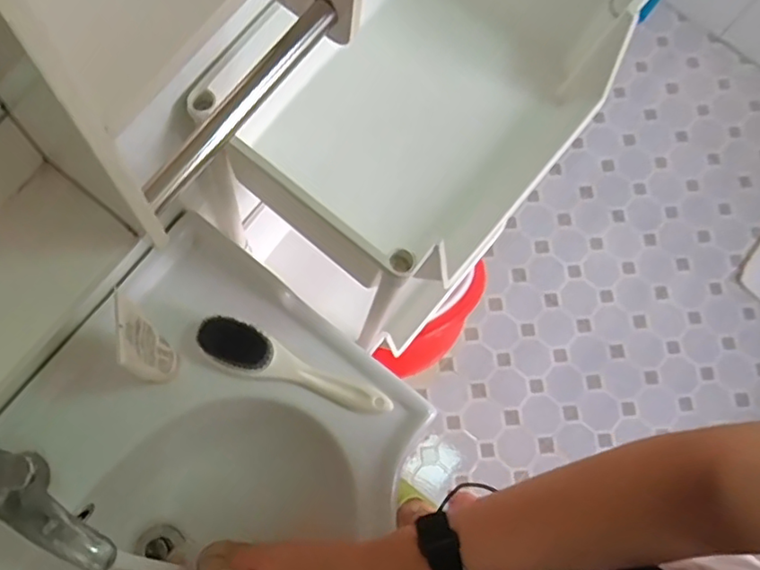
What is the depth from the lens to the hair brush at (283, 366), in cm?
56.5
